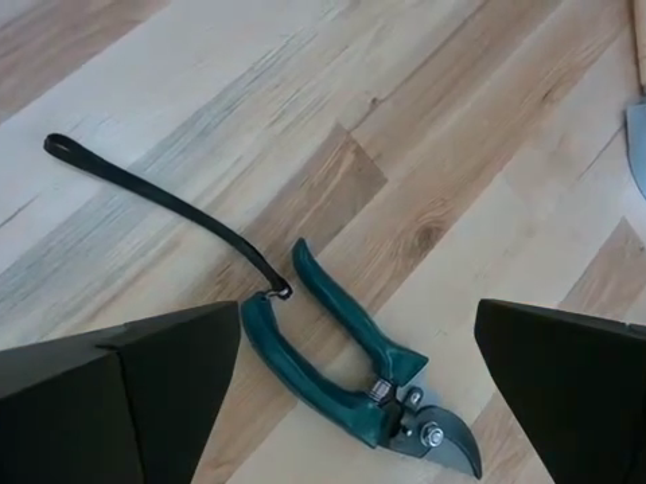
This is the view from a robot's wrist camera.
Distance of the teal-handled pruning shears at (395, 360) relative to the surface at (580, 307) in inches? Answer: Roughly 5.4 inches.
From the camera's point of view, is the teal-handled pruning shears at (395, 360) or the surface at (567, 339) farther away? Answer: The teal-handled pruning shears at (395, 360), I'd say.
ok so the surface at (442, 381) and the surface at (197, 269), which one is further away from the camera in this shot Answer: The surface at (442, 381).
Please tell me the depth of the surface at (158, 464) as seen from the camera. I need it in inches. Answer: It's about 3.0 inches away.
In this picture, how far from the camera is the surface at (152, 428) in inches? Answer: Roughly 2.9 inches.
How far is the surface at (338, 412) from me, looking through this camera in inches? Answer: Roughly 8.0 inches.
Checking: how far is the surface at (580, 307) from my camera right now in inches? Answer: About 10.6 inches from the camera.
